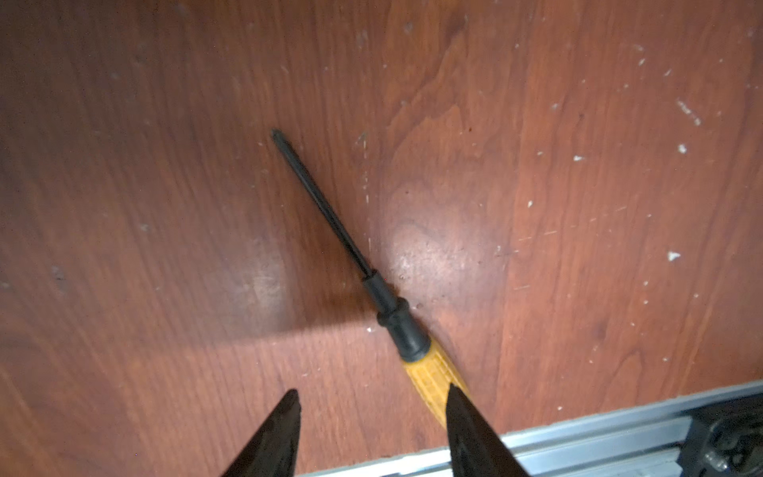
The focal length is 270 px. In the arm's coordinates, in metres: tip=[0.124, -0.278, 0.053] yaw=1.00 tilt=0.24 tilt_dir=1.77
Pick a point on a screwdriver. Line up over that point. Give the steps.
Screwdriver: at (427, 365)
Where the gripper would land: (363, 323)
Offset right in the picture: about 0.027 m
Offset up in the picture: about -0.011 m
Picture right, in the arm's axes = (cos(yaw), sin(yaw)) = (cos(1.00), sin(1.00)) = (0.540, 0.841)
Picture up, in the arm's axes = (-sin(yaw), cos(yaw)) = (-0.841, 0.540)
Move = offset right * picture right + offset up * picture up = 0.027 * (0.540, 0.841) + (-0.011) * (-0.841, 0.540) = (0.024, 0.017) m
Goal = tip + move = (0.124, -0.278) + (0.024, 0.017) = (0.148, -0.261) m
Distance to move = sqrt(0.024^2 + 0.017^2) = 0.029 m
Lined up before moving (within 0.02 m)? 0.029 >= 0.02, so no
